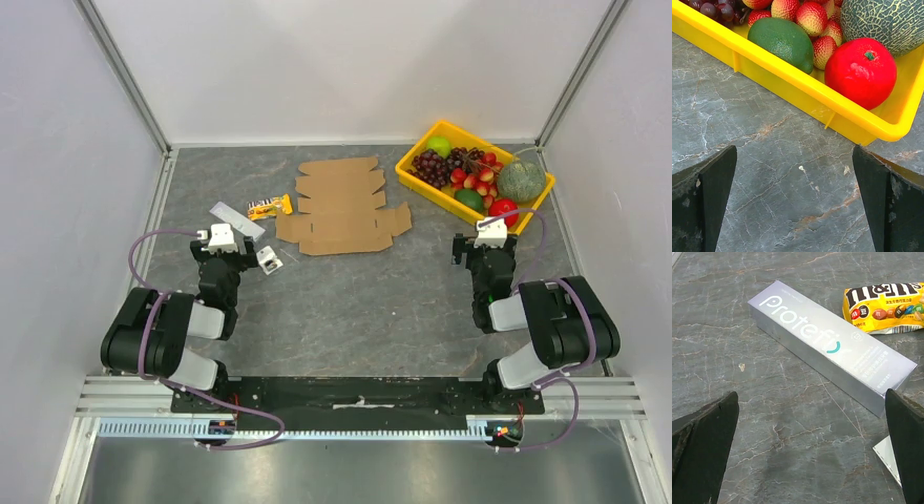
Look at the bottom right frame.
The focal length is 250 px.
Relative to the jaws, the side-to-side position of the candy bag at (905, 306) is 0.093 m right.
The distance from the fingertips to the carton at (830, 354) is 0.074 m.
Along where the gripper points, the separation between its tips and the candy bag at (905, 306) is 0.127 m.
